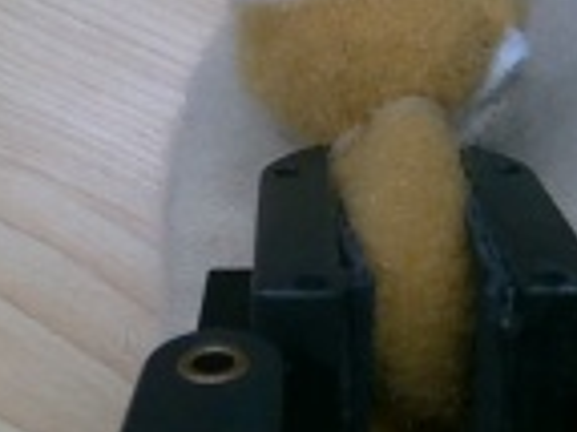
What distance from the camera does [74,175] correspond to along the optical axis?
0.19 m

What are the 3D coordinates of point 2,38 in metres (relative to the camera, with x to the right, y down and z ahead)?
(-0.068, -0.042, 0.207)

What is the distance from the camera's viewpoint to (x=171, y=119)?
0.20 meters

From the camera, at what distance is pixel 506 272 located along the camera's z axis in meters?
0.08

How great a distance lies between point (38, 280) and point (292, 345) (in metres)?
0.11

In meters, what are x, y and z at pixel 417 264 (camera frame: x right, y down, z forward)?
(0.013, 0.005, 0.090)

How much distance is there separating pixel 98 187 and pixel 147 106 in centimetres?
2.3

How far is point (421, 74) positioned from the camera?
12.6cm

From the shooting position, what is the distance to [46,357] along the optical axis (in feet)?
0.57

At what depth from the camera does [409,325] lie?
0.294 feet

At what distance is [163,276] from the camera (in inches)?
6.94

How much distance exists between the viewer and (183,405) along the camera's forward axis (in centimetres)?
6.7

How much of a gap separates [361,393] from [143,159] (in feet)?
0.38

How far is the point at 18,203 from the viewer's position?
0.19m

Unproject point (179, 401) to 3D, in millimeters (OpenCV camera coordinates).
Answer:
(-8, 14, 67)
